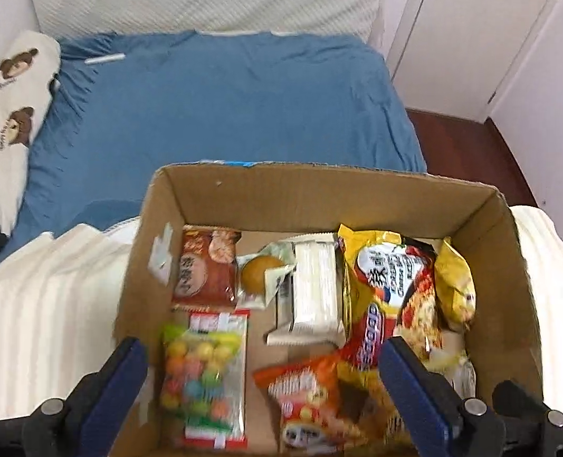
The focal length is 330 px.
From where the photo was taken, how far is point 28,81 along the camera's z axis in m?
0.742

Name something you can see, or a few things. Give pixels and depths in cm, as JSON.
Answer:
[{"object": "plain blue bedsheet", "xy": [228, 102], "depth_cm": 92.5}, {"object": "cream striped blanket", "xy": [38, 313], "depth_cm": 25.4}, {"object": "brown cardboard box", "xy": [518, 271], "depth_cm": 23.3}]

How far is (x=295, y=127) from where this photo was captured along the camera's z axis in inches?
35.27

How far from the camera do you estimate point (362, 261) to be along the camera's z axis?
0.989 ft

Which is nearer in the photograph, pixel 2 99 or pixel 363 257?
pixel 363 257

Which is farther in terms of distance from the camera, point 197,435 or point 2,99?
point 2,99

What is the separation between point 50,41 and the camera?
0.844 meters

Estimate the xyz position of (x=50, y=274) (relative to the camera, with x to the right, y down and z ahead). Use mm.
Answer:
(-246, 47, 280)

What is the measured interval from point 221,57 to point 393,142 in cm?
66.9

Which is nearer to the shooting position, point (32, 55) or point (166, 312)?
point (166, 312)

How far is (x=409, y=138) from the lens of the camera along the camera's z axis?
36.41 inches

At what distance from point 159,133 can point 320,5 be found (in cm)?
87.8

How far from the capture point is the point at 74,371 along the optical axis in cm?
23.7

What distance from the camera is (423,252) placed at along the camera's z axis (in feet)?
1.027

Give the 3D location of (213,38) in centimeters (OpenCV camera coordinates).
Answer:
(-25.6, -76.3, 110.9)

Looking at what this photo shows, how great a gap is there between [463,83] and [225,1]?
1.413m

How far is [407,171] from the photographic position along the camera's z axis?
2.800 feet

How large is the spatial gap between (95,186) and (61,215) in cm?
11.7
